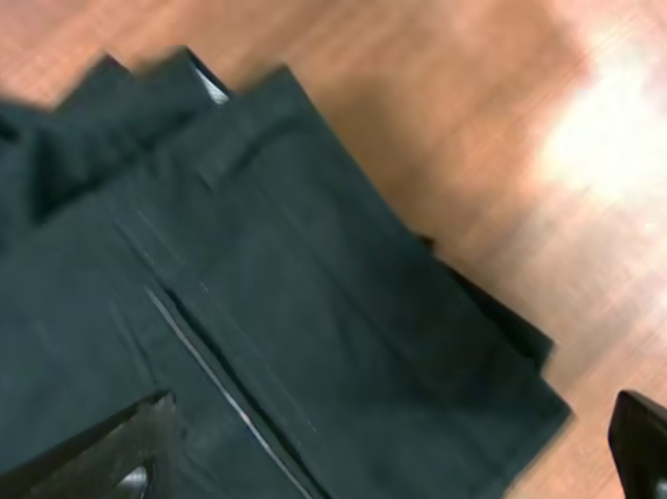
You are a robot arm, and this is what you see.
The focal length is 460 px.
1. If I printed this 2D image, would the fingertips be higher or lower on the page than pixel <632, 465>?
higher
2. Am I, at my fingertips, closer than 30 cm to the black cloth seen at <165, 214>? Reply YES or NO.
YES
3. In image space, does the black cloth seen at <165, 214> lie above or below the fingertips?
above
